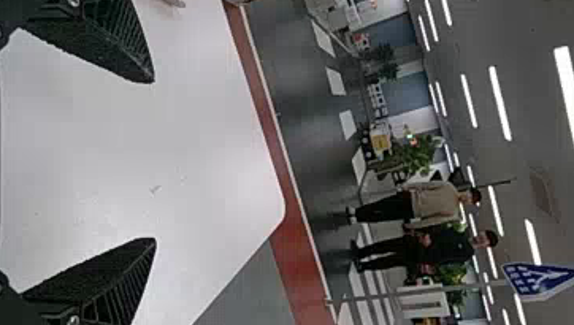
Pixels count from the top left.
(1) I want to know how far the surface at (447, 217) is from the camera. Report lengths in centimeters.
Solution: 458.0 centimeters.
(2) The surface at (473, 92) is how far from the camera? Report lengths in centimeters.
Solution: 720.1 centimeters.
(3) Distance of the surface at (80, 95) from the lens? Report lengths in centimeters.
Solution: 29.3 centimeters.
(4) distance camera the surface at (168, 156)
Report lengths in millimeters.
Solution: 381 millimeters.
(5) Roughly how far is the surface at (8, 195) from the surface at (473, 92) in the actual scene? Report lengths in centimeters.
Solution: 823.5 centimeters.
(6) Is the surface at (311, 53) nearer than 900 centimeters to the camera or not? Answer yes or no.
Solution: Yes.
